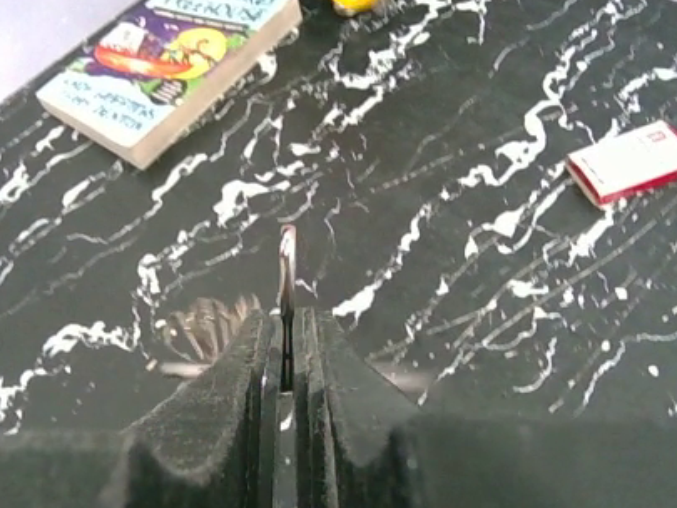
Q1. From the camera, how far is pixel (530, 338)? Measure in cm.
A1. 38.5

Q2. Please report the distance between the lens and pixel (353, 276). Measure in cm.
A2. 42.2

Q3. How far is pixel (353, 276) to pixel (229, 193)? Measure in cm.
A3. 11.8

Q4. Between pixel (525, 336) and pixel (432, 122), what's the distance? Measure in cm.
A4. 17.8

